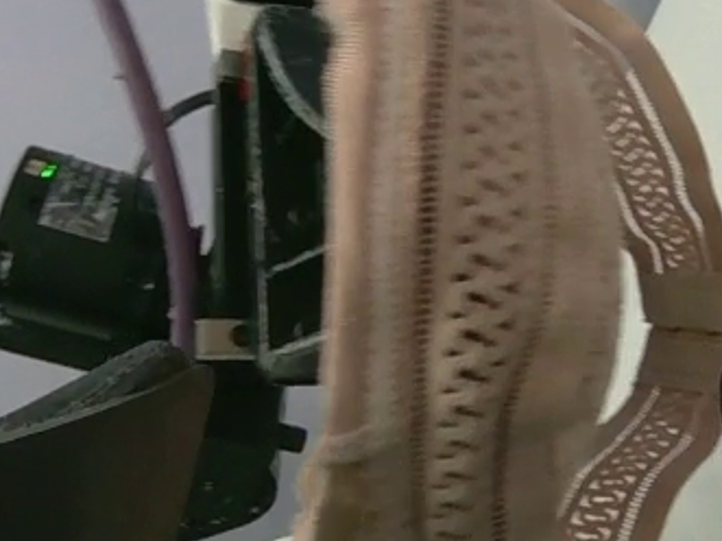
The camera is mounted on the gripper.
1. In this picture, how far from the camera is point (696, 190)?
About 19 centimeters.
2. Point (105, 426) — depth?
About 12 centimeters.
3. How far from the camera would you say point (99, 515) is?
About 11 centimeters.
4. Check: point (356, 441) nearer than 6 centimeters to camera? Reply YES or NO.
NO.
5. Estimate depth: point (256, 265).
About 25 centimeters.
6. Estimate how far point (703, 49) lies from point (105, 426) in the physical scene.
About 56 centimeters.
